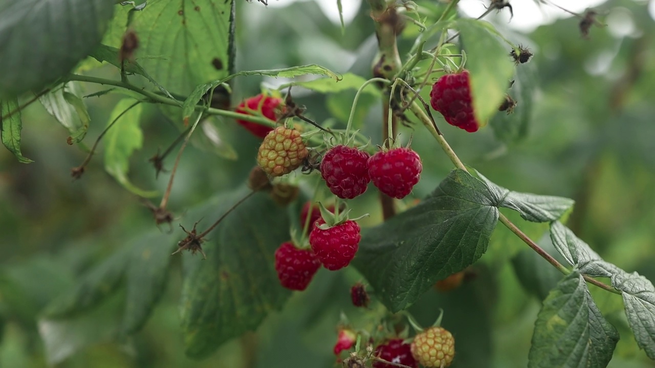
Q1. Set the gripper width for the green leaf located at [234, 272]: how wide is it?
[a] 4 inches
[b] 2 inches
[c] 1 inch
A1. b

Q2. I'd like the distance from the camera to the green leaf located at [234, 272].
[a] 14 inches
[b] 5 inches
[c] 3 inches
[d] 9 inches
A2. a

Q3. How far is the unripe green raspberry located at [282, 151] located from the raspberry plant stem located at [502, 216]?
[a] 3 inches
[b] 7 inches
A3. a

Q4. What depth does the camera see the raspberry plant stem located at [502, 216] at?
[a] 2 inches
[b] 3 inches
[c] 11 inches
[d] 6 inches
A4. c

